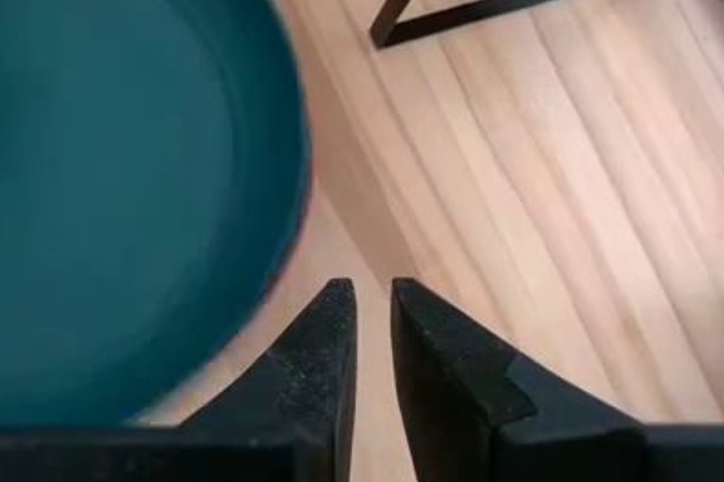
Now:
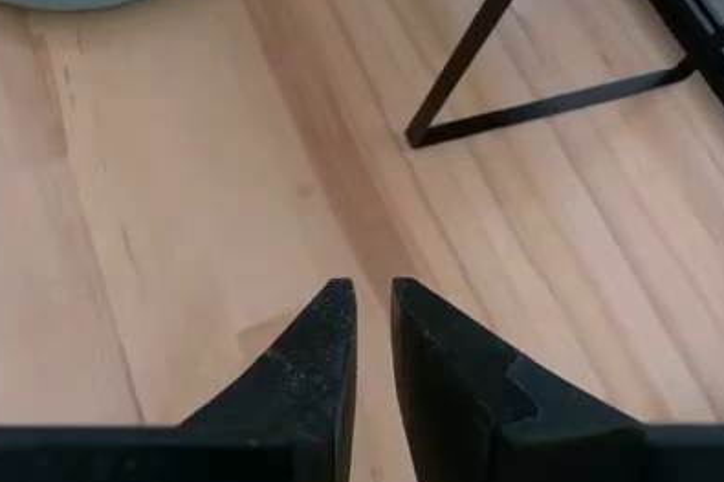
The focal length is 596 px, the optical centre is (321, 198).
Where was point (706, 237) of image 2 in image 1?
[688, 138]
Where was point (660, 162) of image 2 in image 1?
[647, 56]
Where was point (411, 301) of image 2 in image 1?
on the gripper
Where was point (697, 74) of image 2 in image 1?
out of view
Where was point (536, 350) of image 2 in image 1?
[502, 262]
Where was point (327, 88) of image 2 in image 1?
out of view
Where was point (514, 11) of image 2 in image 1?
out of view
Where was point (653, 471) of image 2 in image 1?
on the gripper
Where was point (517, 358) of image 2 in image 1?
on the gripper
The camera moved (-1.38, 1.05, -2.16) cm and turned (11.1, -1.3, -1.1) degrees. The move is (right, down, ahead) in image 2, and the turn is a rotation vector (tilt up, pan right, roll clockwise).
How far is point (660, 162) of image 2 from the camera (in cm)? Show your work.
In image 1: (647, 56)
Lens distortion: small
Corrected for the turn = (647, 56) rotated by (-11.1, 1.3, 1.1) degrees = (658, 179)
Disparity in y = 179 - 162 = 17 px
Pixels from centre = 179 - 198 = -19 px
Depth = (focal length × move down - pixels from centre × move ahead) / disparity = (596 × 1.05 - (-19) × (-2.16)) / 17 = (625.8 - 41.04) / 17 = 584.76 / 17 = 34.4 cm
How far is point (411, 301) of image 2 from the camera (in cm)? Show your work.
In image 1: it moves with the camera, so can't triangulate
Depth by eye ≈ 9.4 cm
